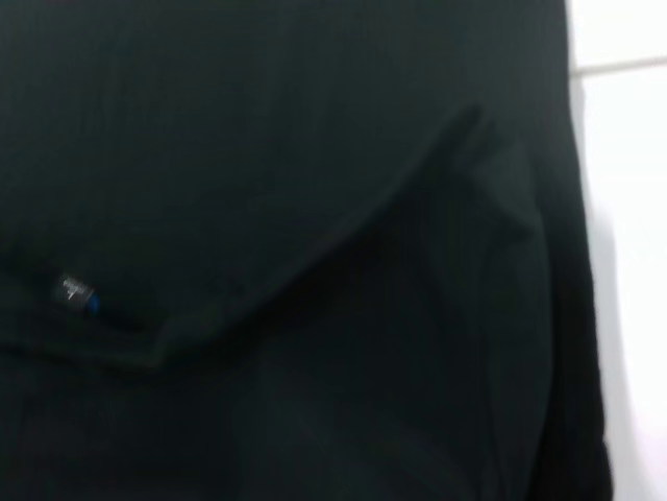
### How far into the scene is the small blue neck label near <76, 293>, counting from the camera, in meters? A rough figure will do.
approx. 0.32 m

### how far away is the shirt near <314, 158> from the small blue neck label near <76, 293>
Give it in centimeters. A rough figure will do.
approx. 14 cm

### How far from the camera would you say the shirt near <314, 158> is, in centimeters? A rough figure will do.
approx. 32 cm

